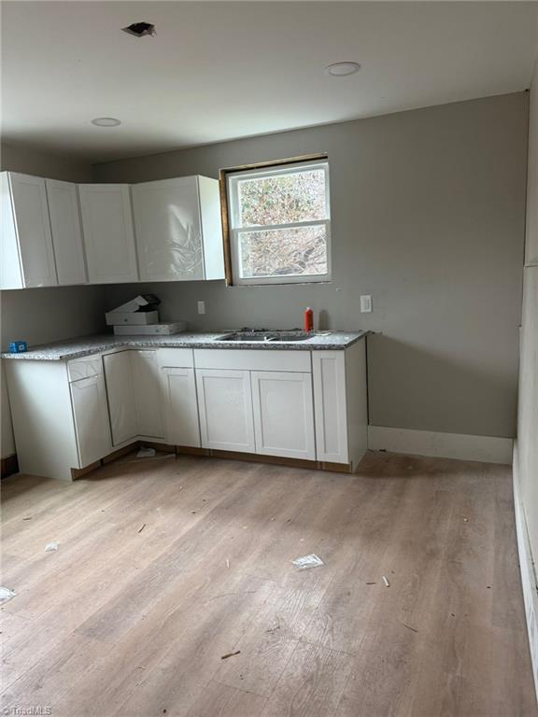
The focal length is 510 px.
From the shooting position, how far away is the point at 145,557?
2.55 meters

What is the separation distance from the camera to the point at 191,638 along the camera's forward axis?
1.97 metres

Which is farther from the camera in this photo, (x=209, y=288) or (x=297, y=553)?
(x=209, y=288)

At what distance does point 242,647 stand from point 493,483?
1.95 metres

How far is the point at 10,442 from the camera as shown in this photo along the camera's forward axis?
12.2 feet

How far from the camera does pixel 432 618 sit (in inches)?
78.8

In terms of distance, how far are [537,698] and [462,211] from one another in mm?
2669

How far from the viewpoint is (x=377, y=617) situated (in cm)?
203

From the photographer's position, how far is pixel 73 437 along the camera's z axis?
3.48 metres

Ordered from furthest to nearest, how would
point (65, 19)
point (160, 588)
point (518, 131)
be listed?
1. point (518, 131)
2. point (160, 588)
3. point (65, 19)

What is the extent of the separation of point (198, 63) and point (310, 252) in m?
1.73

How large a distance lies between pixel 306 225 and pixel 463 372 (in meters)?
1.57

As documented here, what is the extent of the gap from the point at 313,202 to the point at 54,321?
90.1 inches

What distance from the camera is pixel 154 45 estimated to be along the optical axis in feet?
7.04

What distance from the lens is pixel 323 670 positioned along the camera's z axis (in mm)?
1766

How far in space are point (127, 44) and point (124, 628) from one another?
2416 millimetres

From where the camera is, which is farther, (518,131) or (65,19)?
(518,131)

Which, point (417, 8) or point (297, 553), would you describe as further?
point (297, 553)

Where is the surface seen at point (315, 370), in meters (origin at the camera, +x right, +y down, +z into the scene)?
(0.30, 0.08, 3.31)

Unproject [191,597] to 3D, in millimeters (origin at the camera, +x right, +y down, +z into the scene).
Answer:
(-343, 1051, 2225)

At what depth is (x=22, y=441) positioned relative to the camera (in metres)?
3.70

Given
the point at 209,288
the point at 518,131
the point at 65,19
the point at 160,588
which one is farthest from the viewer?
the point at 209,288

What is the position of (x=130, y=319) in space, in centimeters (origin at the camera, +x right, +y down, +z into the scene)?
(-119, -33, 433)
